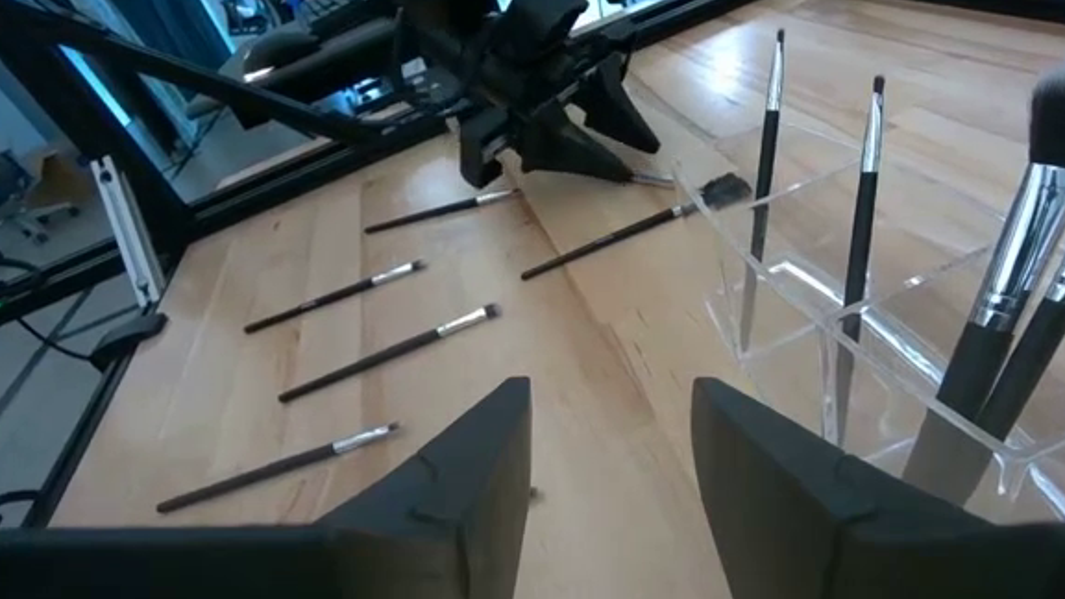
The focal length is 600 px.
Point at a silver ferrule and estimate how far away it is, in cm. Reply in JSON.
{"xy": [1047, 196], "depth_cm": 16.0}
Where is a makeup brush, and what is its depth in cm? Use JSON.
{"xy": [725, 189], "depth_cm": 38.5}
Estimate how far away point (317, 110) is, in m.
0.604
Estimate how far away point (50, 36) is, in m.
0.506
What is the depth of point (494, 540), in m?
0.071
